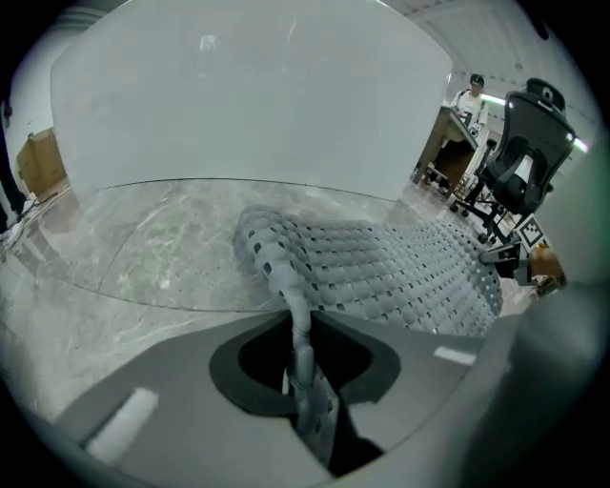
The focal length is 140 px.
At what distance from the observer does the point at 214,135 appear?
0.920 ft

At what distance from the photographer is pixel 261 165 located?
1.186 feet

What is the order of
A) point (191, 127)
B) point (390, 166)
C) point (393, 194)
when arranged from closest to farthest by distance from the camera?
point (191, 127) → point (390, 166) → point (393, 194)

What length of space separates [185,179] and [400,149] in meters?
0.68

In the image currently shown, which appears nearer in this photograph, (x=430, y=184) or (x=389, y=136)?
(x=389, y=136)

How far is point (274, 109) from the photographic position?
26.6 cm

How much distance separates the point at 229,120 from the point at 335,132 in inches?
10.62

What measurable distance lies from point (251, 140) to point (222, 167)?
0.11m

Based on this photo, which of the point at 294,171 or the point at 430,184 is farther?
the point at 430,184

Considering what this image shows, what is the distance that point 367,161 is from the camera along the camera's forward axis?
1.294 ft

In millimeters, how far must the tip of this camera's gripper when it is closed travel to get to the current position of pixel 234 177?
402

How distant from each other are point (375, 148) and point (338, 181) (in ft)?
0.51

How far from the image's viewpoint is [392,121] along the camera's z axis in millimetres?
306

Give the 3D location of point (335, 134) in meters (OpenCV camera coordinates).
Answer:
(0.090, -0.290, 0.330)

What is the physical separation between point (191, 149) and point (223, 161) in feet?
0.32

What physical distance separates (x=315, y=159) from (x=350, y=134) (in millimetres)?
120

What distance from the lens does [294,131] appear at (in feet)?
1.02

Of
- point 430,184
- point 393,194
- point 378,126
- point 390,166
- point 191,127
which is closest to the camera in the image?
point 191,127

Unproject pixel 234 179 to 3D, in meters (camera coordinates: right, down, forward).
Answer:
(-0.192, -0.179, 0.370)

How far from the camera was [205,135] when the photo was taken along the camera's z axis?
0.27m

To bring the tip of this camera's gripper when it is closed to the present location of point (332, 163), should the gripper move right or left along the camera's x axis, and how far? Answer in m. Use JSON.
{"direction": "right", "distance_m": 0.079}

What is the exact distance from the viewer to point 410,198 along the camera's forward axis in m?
0.62

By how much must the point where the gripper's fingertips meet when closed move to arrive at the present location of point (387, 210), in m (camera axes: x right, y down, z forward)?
(0.270, -0.159, 0.317)

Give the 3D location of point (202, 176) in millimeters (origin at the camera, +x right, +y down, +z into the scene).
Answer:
(-286, -188, 344)

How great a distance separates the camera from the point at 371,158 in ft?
1.27

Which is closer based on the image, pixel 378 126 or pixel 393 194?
pixel 378 126
